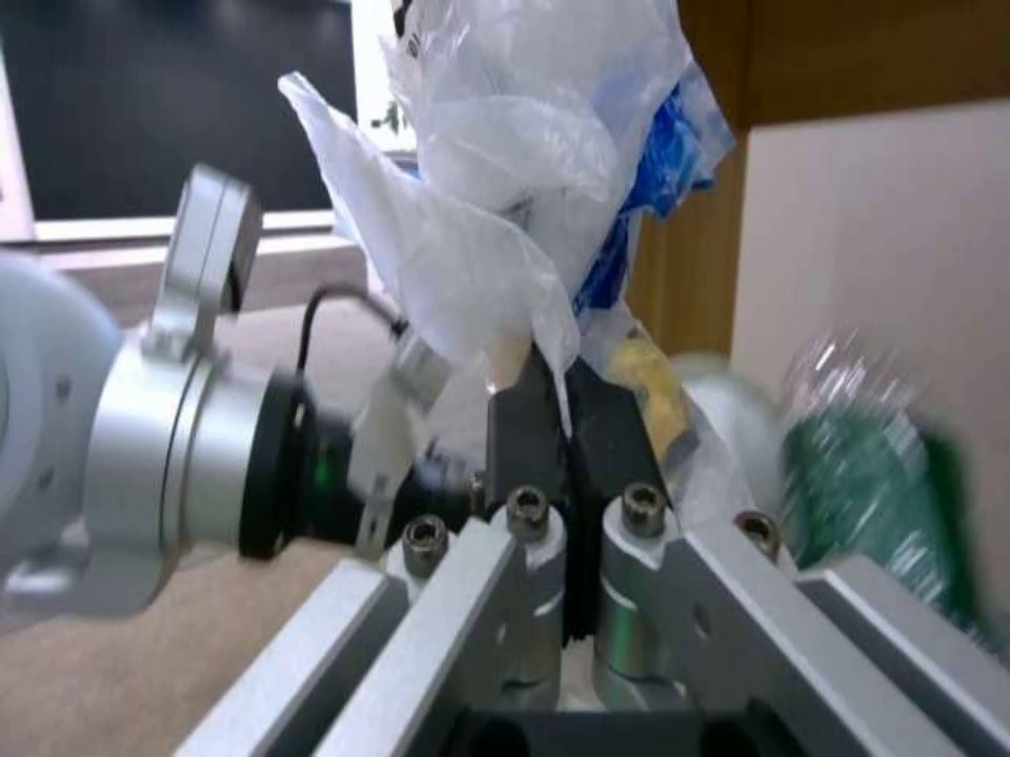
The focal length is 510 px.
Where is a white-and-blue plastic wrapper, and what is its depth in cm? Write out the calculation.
Location: (530, 98)
Opposite edges: (371, 257), (694, 64)
Apparent span = sqrt((694 - 371)**2 + (257 - 64)**2) = 376 px
Real span ~ 9.3 cm
Distance from the camera = focal length * real span / apparent span = 510 * 9.3 / 376 = 12.6 cm
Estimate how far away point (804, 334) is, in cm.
93.4
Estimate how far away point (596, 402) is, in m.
0.120
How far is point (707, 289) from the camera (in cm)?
69.2
